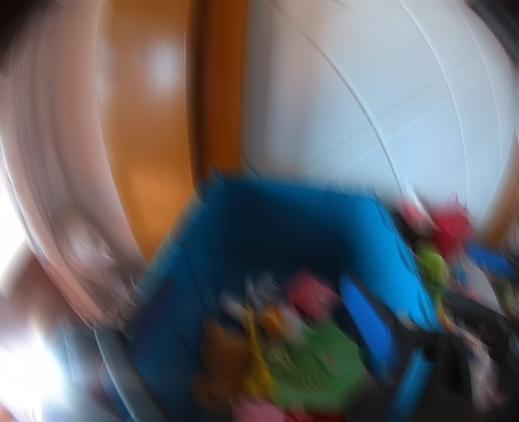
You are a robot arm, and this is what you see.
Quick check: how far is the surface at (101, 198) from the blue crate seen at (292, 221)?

92.6 centimetres

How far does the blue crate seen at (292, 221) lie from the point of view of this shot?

51.5 centimetres

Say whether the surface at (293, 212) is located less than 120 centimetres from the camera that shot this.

yes

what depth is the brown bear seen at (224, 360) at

30.3 centimetres

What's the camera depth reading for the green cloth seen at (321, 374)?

26.6 centimetres

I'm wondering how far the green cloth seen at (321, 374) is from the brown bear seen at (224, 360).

18.1 centimetres

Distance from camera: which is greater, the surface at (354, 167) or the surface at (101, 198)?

the surface at (101, 198)

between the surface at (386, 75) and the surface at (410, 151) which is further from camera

the surface at (410, 151)

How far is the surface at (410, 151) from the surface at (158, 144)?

81.3 centimetres

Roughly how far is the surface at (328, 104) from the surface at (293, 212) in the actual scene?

34.6 centimetres

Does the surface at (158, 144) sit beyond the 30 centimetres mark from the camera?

yes

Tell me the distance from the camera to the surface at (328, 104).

49.2 centimetres

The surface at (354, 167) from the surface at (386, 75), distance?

34.9 centimetres

